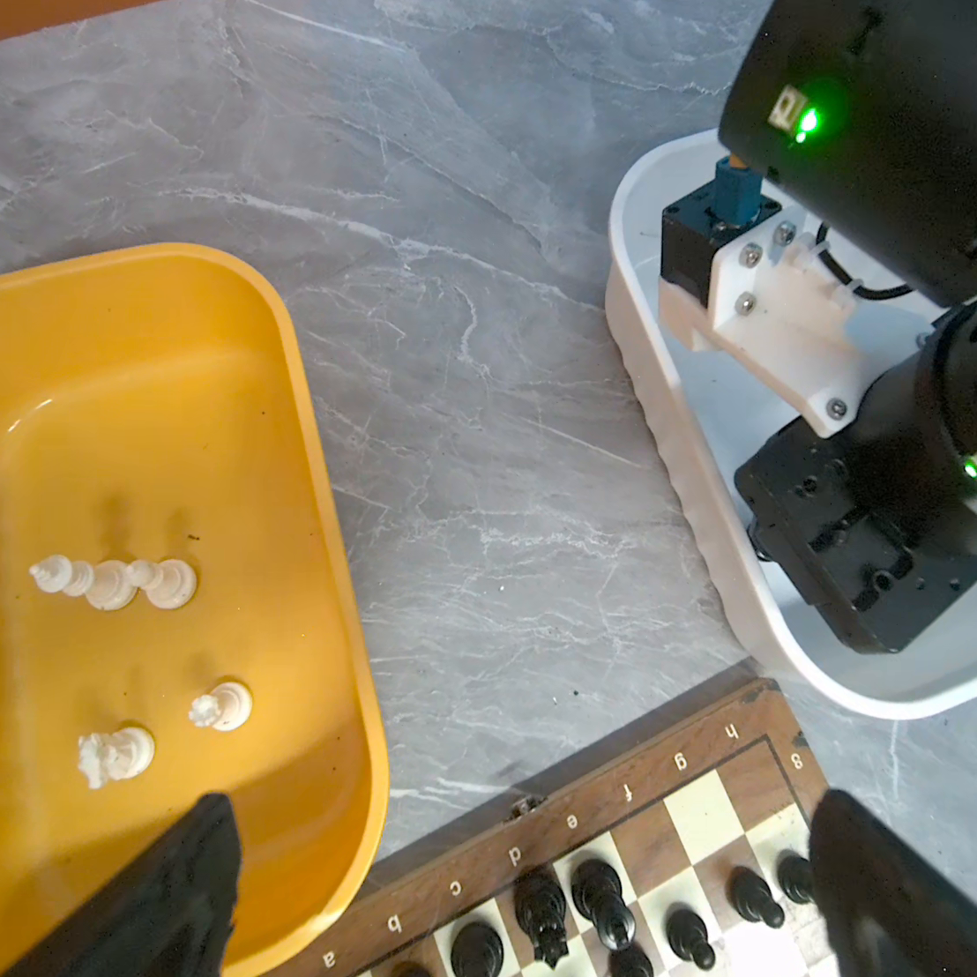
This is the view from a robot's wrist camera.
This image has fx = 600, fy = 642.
Operator: Does the left side of the frame lie nearer to the yellow plastic tub near (75,408) than the right side does?
Robot: Yes.
Operator: To slide the board near (698,801) away from the centre of the photo, which side of it should you push on, right or left?
Robot: Left.
